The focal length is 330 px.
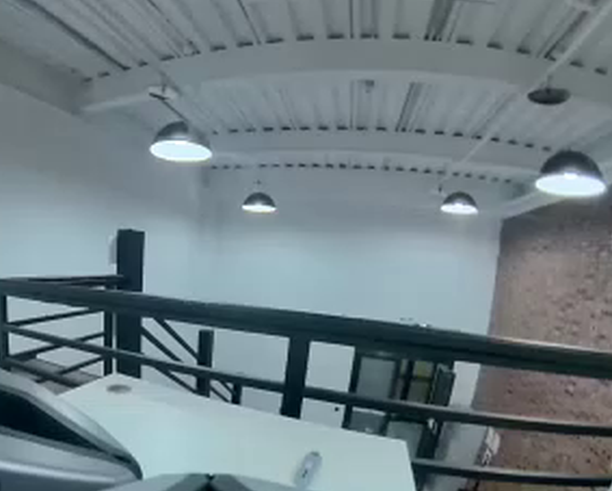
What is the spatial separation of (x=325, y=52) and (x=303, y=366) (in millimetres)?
3133

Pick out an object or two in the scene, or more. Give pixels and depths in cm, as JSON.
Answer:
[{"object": "knife", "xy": [308, 468], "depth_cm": 53.7}]

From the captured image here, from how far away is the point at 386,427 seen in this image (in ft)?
20.903

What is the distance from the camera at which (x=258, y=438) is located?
2.157 feet

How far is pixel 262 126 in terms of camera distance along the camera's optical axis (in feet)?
17.980

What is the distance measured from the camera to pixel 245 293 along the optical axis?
6842mm

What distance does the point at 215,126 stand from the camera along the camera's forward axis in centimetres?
539.9

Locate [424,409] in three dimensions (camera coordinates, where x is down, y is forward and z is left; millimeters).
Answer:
(482, 951, -388)

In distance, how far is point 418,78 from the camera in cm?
316.9

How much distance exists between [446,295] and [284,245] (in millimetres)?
3479

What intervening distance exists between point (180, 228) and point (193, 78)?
3.060m

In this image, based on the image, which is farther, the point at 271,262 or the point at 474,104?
the point at 271,262

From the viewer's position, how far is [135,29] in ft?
9.051

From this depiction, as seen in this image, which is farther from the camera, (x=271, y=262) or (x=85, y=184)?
(x=271, y=262)

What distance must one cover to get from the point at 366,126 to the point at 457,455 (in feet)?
19.569

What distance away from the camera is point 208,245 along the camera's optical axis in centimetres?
687.2

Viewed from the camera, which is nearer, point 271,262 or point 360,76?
point 360,76

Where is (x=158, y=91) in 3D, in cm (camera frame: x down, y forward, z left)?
(-148.0, 278.5, 126.7)
